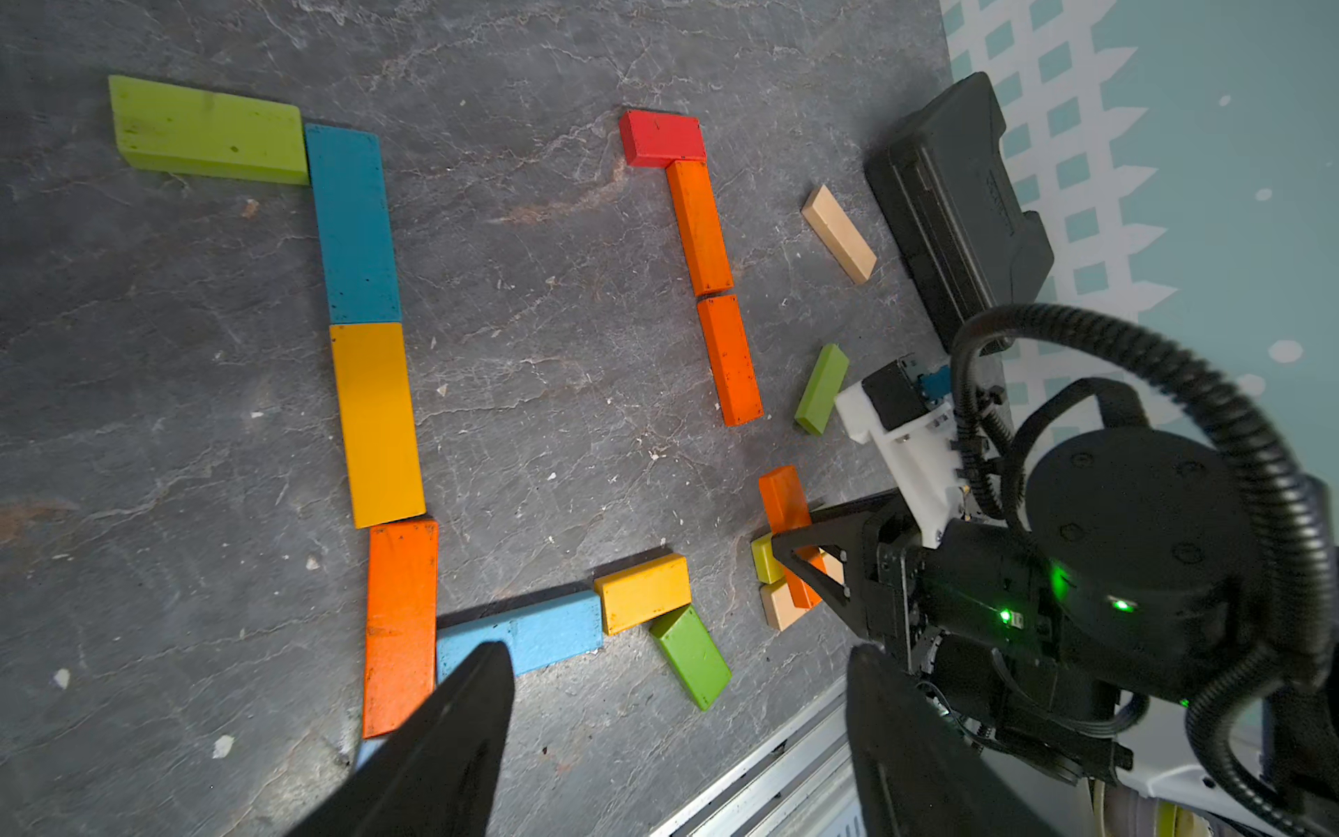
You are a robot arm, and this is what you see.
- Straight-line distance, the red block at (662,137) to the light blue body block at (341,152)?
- The real-world distance between the red block at (662,137) and the light blue body block at (341,152) is approximately 19.4 centimeters.
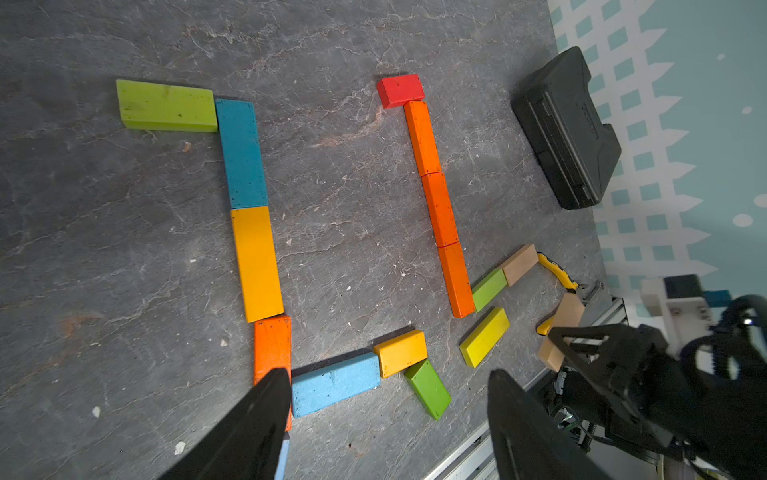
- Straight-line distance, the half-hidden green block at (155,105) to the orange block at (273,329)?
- The real-world distance between the half-hidden green block at (155,105) and the orange block at (273,329) is approximately 18.8 centimeters.
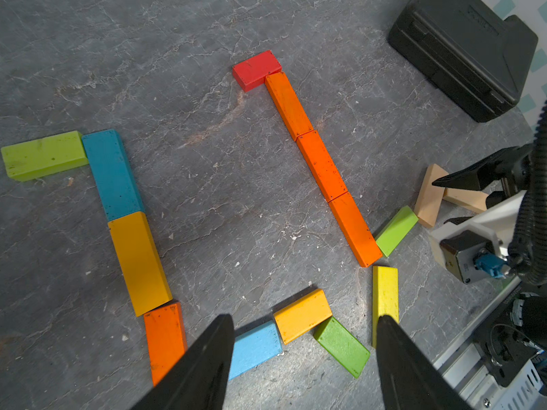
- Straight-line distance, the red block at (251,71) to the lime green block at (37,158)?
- The real-world distance between the red block at (251,71) and the lime green block at (37,158) is approximately 23.7 centimeters.
